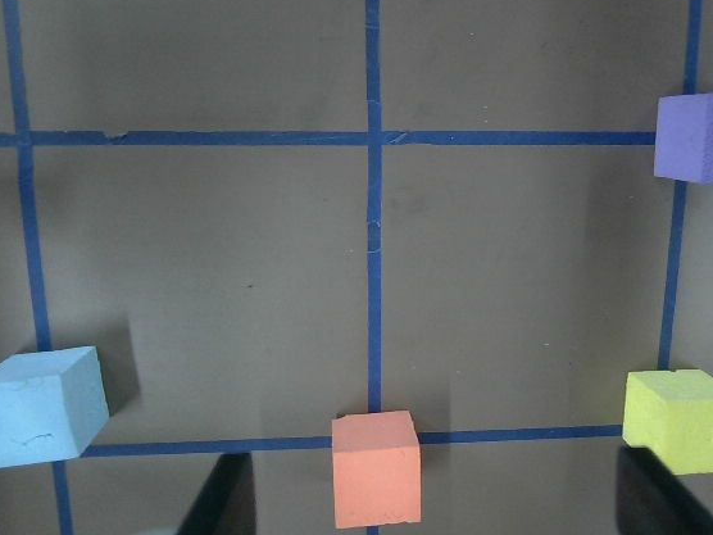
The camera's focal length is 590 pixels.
> What's the along-axis gap between the gripper tips and the pale blue block at x=41, y=402? (Unit: cm)
22.5 cm.
> Forward gap along the gripper's axis between gripper tips and the orange cube at x=377, y=468? (Unit: cm)
24.9 cm.
> Determine, in the wrist camera frame, whether the TCP must shift up or down to point straight at the orange cube at x=377, y=468.
Down.
> By how much, and which way, is the pale blue block at x=41, y=402 off to the side of the gripper? (Unit: cm)
Left: 24.0 cm.
> How far is the orange cube at x=377, y=468 displaced sideways from the gripper fingers? (Unit: cm)
Left: 2.0 cm.
